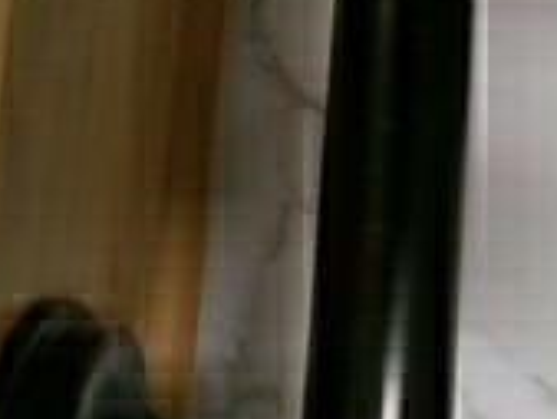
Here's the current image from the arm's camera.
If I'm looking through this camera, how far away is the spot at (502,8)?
22.1 centimetres
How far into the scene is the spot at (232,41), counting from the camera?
22.5 centimetres
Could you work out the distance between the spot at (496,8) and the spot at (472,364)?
7.8 centimetres
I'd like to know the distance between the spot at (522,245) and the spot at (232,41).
7.8 centimetres
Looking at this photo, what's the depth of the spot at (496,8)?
22.1 centimetres
